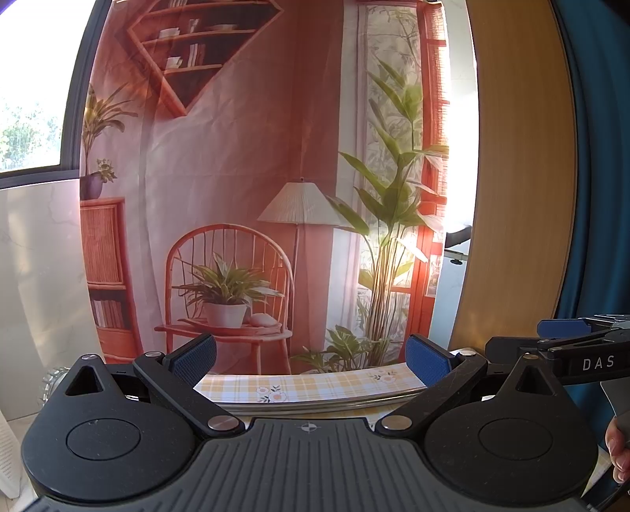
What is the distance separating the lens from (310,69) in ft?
2.41

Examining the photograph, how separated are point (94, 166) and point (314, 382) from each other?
3.033 feet

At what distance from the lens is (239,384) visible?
24.25 inches

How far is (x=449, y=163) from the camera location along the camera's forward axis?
851 mm

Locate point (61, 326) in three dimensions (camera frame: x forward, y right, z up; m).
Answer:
(0.905, -1.054, -0.254)

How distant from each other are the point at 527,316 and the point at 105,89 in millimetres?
1499

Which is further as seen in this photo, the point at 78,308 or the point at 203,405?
the point at 78,308

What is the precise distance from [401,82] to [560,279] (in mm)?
762

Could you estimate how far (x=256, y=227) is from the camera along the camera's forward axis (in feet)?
2.77

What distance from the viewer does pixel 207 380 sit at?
0.61 meters

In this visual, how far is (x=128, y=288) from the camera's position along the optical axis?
2.758ft

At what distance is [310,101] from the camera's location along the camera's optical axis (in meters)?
0.76

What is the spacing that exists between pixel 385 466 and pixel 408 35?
1103 mm

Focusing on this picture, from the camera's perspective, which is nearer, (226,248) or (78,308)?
(226,248)

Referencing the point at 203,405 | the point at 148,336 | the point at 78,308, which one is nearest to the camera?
the point at 203,405

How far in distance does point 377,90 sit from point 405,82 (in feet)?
0.35

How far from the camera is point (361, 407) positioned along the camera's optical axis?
54.3 cm

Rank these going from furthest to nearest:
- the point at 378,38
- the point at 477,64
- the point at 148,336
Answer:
the point at 148,336 > the point at 378,38 > the point at 477,64

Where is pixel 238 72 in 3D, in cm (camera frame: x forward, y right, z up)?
(71.3, -20.9, 57.1)

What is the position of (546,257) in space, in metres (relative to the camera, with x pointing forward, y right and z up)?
(0.627, 0.664, 0.026)

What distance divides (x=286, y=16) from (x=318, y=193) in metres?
0.60

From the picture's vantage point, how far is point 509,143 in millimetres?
638

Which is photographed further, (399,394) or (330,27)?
(330,27)
